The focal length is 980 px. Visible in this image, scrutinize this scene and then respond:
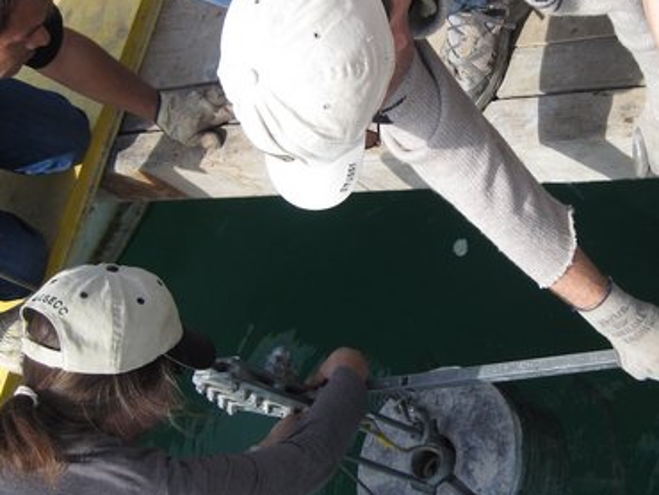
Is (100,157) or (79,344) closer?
(79,344)

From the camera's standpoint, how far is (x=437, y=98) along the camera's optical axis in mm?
2132

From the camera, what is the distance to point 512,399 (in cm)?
308

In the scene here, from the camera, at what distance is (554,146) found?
2.68m

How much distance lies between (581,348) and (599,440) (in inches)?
14.2

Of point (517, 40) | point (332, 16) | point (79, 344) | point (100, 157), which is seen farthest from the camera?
point (100, 157)

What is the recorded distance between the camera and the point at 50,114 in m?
3.55

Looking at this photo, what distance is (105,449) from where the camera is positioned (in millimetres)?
2367

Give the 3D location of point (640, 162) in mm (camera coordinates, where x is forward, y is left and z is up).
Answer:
(2423, -786, 214)

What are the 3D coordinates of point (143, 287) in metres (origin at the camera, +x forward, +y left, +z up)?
(2.60, 0.47, -0.10)

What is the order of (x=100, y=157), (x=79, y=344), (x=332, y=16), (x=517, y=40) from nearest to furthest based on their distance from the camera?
(x=332, y=16) → (x=79, y=344) → (x=517, y=40) → (x=100, y=157)

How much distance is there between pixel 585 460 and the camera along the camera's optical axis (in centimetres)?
319

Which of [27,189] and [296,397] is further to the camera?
[27,189]

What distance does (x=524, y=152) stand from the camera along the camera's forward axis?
9.05ft

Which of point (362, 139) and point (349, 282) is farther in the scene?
point (349, 282)

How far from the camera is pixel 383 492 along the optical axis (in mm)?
3092

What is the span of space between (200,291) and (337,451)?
6.50 feet

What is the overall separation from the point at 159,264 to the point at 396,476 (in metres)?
1.98

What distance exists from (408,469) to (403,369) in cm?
76

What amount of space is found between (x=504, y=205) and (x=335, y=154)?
39 centimetres

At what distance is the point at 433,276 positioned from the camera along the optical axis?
151 inches

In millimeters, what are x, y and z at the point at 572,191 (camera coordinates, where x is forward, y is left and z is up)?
(3616, -911, 210)

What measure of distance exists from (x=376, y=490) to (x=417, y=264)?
1063 mm
